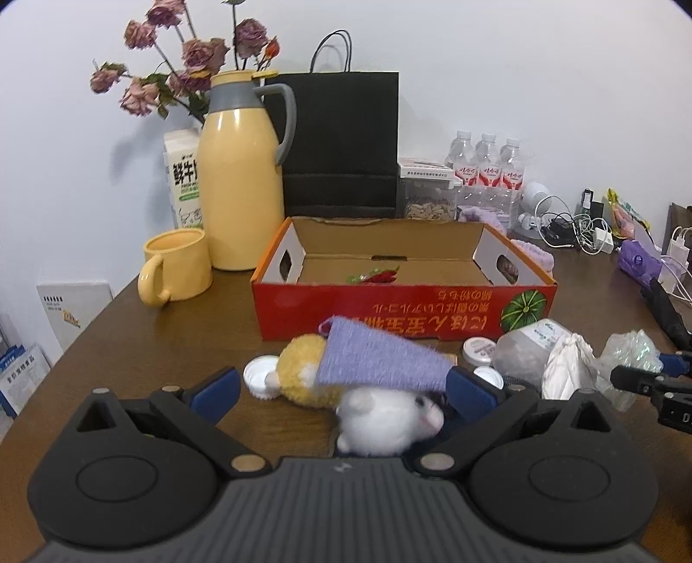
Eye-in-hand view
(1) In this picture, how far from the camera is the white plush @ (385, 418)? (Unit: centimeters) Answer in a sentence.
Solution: From where the picture was taken, the white plush @ (385, 418) is about 17.0 centimeters away.
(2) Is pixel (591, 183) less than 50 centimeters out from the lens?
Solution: No
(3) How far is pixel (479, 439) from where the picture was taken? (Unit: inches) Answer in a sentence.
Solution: Looking through the camera, pixel (479, 439) is about 2.6 inches away.
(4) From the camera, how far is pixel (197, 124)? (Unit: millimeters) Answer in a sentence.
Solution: From the lens, pixel (197, 124) is about 613 millimeters away.
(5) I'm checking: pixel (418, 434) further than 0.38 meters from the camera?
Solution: No
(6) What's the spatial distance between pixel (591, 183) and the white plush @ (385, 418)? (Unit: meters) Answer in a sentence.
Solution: Measured point to point, pixel (591, 183) and the white plush @ (385, 418) are 0.913 meters apart.
